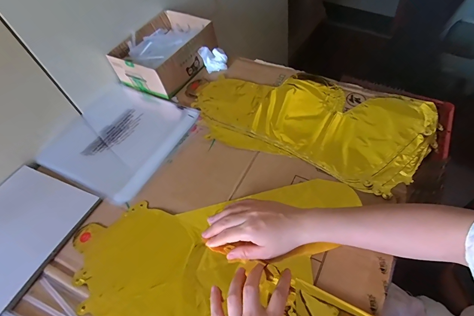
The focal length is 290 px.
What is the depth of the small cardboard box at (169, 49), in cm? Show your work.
Endpoints: (125, 84), (209, 19)
True span ≈ 22.0 cm
Apparent span = √((209 - 125)² + (84 - 19)²) = 106 px
Depth = focal length · true span / apparent span = 290 · 22.0 / 106 = 60.2 cm
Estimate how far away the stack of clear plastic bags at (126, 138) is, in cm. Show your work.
Endpoints: (36, 162), (198, 114)
True span ≈ 30.1 cm
Apparent span = √((198 - 36)² + (162 - 114)²) = 169 px
Depth = focal length · true span / apparent span = 290 · 30.1 / 169 = 51.7 cm
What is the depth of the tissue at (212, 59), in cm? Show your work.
Endpoints: (200, 56), (227, 56)
True span ≈ 5.6 cm
Apparent span = 227 - 200 = 27 px
Depth = focal length · true span / apparent span = 290 · 5.6 / 27 = 60.1 cm
